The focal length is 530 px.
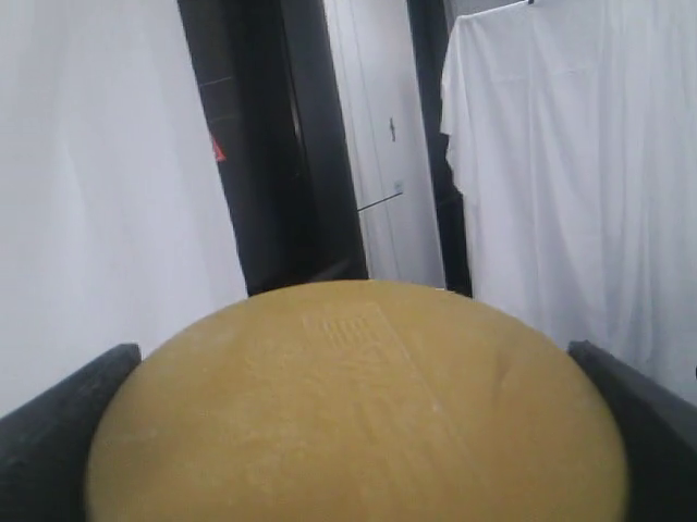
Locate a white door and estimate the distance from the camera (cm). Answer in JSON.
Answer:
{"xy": [381, 129], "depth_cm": 167.4}

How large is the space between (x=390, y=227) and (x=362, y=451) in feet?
5.545

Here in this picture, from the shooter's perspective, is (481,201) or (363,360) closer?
(363,360)

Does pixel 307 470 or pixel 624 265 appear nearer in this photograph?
pixel 307 470

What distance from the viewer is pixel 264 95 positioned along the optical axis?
1.514m

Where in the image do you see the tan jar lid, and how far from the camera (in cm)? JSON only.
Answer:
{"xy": [361, 381], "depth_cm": 7.6}

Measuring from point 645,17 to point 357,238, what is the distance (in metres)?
0.938

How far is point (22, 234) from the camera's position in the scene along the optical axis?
581 millimetres

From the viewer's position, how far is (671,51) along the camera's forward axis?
134.8cm

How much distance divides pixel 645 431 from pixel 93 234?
667 mm

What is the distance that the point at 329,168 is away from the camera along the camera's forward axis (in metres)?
1.581

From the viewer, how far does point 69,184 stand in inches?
24.32

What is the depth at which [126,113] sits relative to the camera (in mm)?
672

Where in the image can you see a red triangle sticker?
(218, 150)

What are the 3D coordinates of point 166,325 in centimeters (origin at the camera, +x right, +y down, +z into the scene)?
(-24.8, 12.2, 74.1)

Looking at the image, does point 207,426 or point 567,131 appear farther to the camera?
point 567,131

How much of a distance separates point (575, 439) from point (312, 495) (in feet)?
0.121

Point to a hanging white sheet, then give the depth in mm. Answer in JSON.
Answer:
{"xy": [566, 163], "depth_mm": 1433}

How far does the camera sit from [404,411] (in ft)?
0.237

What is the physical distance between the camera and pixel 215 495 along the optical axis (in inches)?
2.51

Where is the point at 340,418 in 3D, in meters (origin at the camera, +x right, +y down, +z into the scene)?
(-0.001, 0.024, 0.072)

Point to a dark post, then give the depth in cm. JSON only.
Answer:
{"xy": [272, 152], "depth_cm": 156.7}
